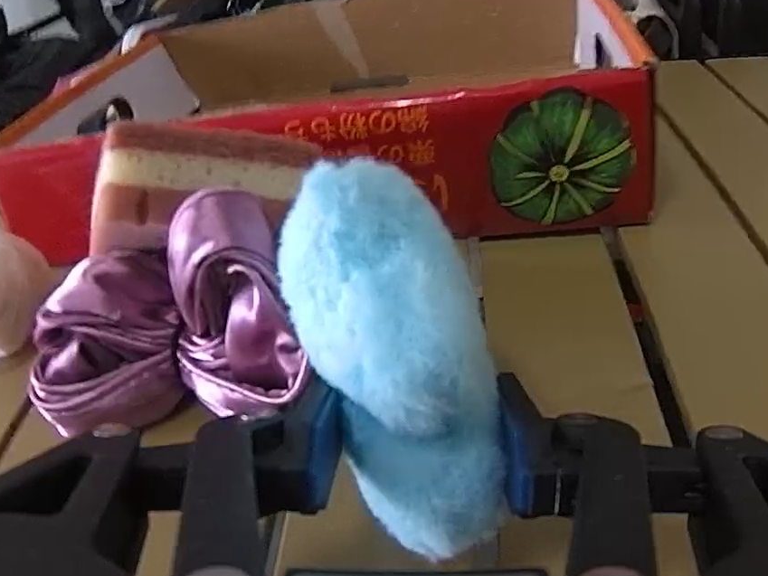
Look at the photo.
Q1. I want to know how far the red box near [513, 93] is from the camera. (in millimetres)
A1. 254 mm

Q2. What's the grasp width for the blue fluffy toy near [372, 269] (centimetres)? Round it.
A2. 3 cm

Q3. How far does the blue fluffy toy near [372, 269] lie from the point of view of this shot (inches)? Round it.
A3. 4 in

